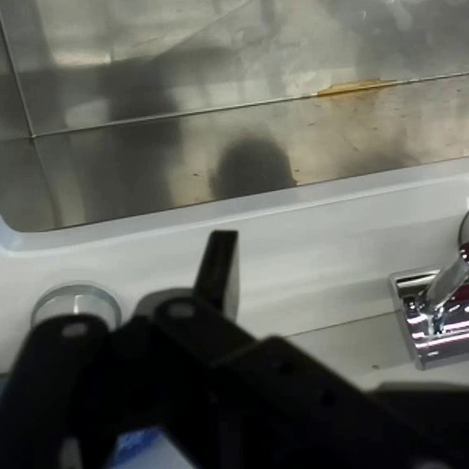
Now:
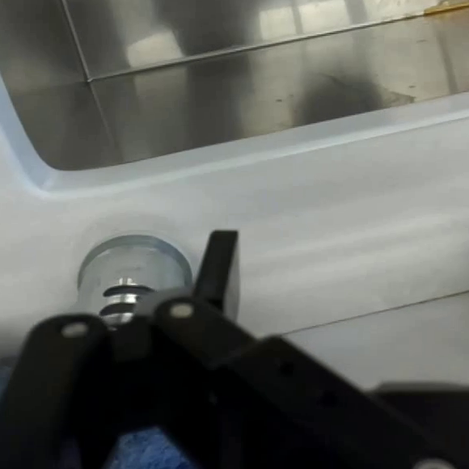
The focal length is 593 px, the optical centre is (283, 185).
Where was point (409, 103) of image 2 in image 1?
[298, 186]
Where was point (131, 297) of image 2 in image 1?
hidden
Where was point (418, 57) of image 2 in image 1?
[306, 142]
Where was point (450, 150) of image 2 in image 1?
[320, 225]
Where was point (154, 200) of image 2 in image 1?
[97, 259]
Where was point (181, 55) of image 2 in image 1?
[115, 119]
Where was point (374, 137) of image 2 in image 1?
[265, 215]
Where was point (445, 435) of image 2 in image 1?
on the gripper
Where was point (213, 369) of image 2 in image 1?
on the gripper
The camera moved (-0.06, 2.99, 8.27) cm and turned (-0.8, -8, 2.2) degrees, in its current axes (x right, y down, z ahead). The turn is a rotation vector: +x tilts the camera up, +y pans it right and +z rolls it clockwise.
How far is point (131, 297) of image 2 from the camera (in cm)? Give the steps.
In image 1: hidden, so can't triangulate
Depth by eye ≈ 20.3 cm
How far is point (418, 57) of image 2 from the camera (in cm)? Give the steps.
In image 1: (306, 142)
Lens distortion: small
Without the rotation = (306, 142) rotated by (0.8, 8, -2.2) degrees = (388, 130)
Disparity in y = 130 - 57 = 73 px
Pixels from centre = 130 - 185 = -55 px
Depth = (focal length * move down - pixels from centre * move ahead) / disparity = (593 * 2.99 - (-55) * 8.27) / 73 = (1773.07 - (-454.85)) / 73 = 2227.92 / 73 = 30.5 cm
